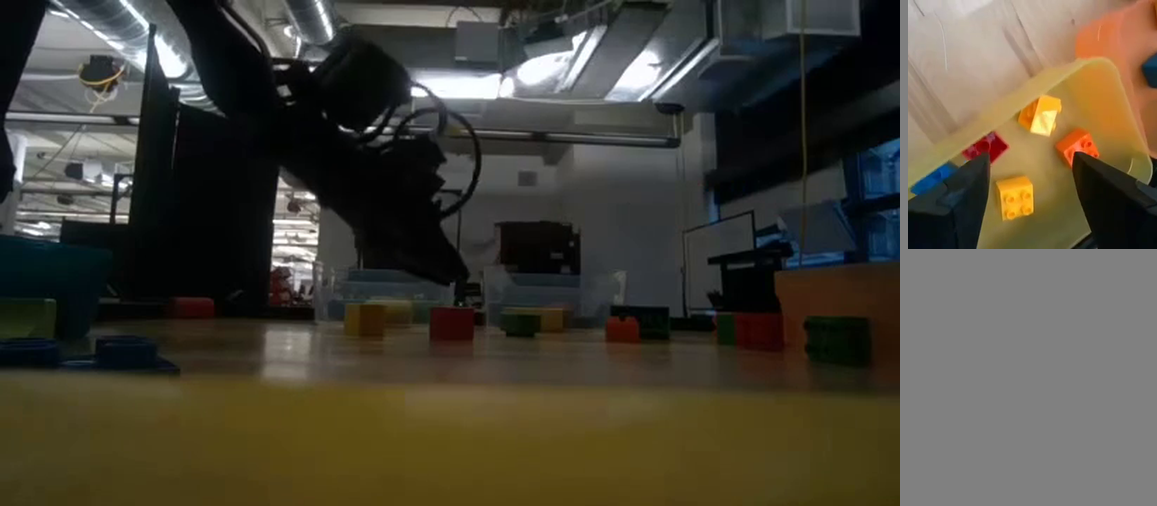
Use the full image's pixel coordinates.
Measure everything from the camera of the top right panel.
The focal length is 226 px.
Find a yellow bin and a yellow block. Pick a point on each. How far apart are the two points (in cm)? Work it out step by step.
Yellow bin: pixel (1098, 104), depth ~ 19.4 cm
Yellow block: pixel (1015, 197), depth ~ 20.5 cm
Offset across the image ~ 11.0 cm
Depth offset = 20.5 - 19.4 = 1.1 cm
Distance = sqrt(offset across the image**2 + depth offset**2) = sqrt(11.0**2 + 1.1**2) = 11.1 cm
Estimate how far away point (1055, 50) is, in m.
0.206
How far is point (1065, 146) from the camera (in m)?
0.217
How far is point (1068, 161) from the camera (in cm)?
21.8
